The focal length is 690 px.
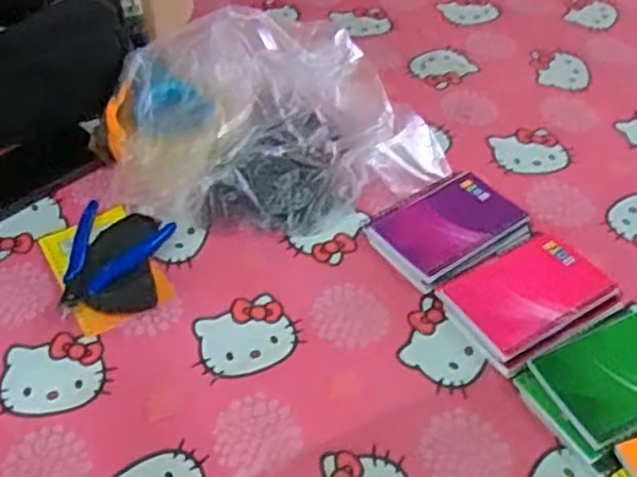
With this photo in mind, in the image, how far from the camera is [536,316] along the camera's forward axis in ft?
1.872

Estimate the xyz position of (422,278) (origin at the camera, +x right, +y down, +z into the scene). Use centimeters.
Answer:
(9.2, 3.6, 60.5)

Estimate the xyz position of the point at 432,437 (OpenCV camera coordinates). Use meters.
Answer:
(0.085, 0.148, 0.512)

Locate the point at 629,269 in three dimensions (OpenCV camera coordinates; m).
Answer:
(0.282, 0.028, 0.624)

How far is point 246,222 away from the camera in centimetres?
64.3

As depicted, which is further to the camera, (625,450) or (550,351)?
(550,351)

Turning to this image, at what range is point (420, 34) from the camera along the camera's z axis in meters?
0.904

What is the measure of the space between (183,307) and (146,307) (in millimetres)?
33

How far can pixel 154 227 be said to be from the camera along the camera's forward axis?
63.6cm

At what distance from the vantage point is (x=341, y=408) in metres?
0.528

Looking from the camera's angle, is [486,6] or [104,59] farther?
[486,6]

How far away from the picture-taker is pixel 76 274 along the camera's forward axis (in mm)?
600

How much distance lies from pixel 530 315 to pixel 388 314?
0.387 feet

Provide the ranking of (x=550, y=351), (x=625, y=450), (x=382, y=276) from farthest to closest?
(x=382, y=276) → (x=550, y=351) → (x=625, y=450)

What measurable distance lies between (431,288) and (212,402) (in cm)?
20.9

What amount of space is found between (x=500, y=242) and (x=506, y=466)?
211 millimetres

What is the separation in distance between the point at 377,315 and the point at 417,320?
0.035 m

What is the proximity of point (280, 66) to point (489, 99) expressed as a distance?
0.253 m

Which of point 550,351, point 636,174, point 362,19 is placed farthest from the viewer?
point 362,19

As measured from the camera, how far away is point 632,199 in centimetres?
68.6

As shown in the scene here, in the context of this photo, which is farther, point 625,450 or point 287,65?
point 287,65

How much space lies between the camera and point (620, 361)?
53.7 centimetres

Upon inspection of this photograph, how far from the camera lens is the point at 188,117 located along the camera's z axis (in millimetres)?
680
